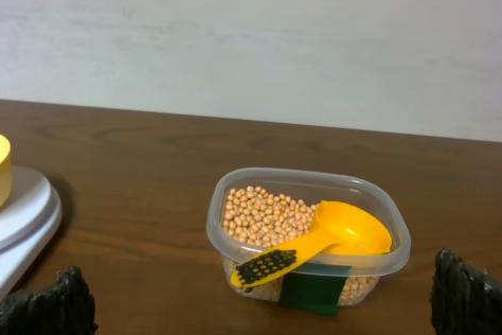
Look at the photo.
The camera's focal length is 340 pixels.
lateral gap to the yellow scoop:
8.1 cm to the right.
the yellow scoop depth estimate:
29.6 cm.
